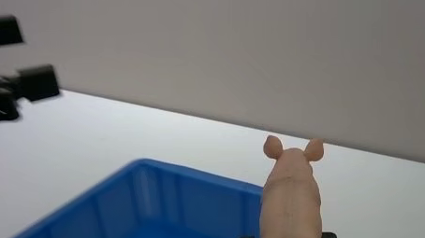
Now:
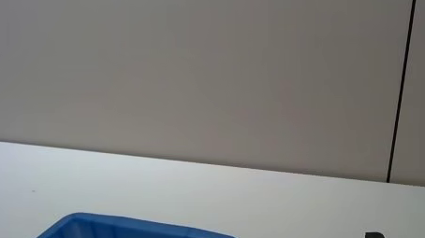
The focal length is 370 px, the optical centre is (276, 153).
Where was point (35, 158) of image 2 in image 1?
[106, 109]
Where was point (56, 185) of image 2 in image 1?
[124, 135]
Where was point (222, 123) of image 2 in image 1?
[283, 91]
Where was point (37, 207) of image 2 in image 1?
[107, 153]
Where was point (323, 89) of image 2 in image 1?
[391, 64]
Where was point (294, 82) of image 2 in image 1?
[361, 55]
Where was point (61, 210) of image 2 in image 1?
[127, 158]
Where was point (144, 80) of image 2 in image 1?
[212, 42]
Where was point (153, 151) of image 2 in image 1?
[213, 113]
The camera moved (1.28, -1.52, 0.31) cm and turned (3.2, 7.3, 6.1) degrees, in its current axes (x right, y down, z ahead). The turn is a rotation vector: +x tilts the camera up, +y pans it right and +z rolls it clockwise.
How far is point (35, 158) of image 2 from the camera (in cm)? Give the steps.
Match in image 1: (106, 109)
Lens distortion: small
With the camera's turn undone = (106, 109) rotated by (-3.2, -7.3, -6.1) degrees = (43, 150)
Shift in x = 43 - 35 = 8 px, too small to triangulate
Depth by eye ≈ 61.1 cm
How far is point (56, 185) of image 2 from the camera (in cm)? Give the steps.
Match in image 1: (124, 135)
Lens distortion: small
With the camera's turn undone = (124, 135) rotated by (-3.2, -7.3, -6.1) degrees = (66, 175)
Shift in x = 66 - 56 = 10 px
Pixels from centre = 66 - 276 = -210 px
Depth = (focal length × move right - pixels from centre × move ahead) / shift = (370 × 1.28 - (-210) × 0.31) / 10 = (473.6 - (-65.1)) / 10 = 538.7 / 10 = 53.9 cm
